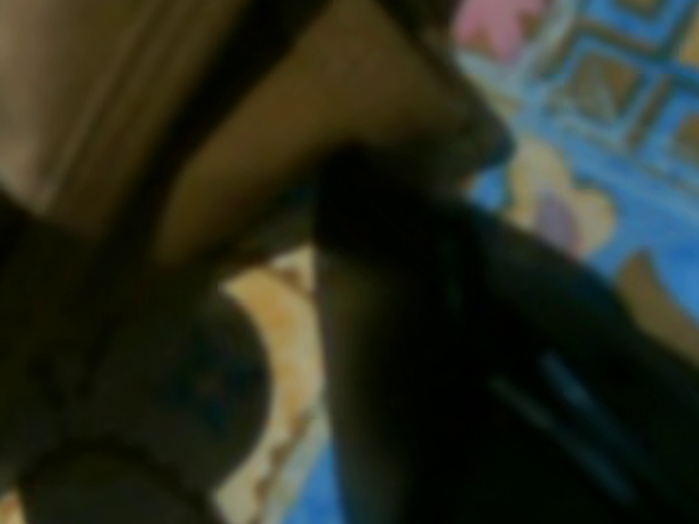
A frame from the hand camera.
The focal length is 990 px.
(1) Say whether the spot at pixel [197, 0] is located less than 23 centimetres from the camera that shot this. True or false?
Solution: true
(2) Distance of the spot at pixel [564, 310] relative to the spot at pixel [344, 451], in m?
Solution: 0.030 metres
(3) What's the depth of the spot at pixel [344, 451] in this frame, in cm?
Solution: 10.4 centimetres
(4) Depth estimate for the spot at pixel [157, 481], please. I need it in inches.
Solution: 4.8 inches
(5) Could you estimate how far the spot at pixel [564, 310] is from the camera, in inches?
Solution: 3.4 inches
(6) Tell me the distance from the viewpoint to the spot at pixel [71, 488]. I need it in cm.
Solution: 12.3 centimetres
